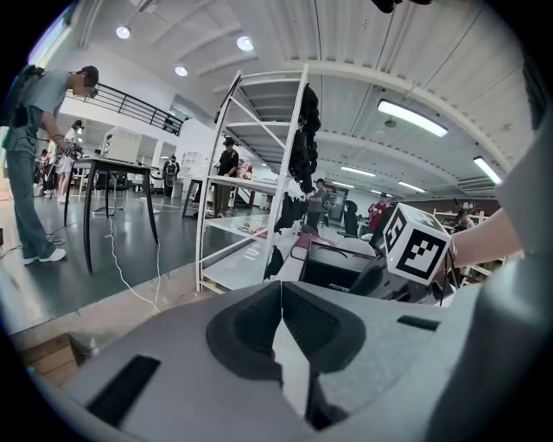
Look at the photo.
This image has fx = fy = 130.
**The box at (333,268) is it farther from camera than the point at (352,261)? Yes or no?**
no

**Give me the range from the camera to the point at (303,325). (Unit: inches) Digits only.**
2.8

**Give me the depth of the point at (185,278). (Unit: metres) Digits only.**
0.878

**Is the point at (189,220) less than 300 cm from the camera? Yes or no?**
yes

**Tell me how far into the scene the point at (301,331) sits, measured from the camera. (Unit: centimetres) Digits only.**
7.3

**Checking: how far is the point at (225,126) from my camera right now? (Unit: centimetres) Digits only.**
84.4

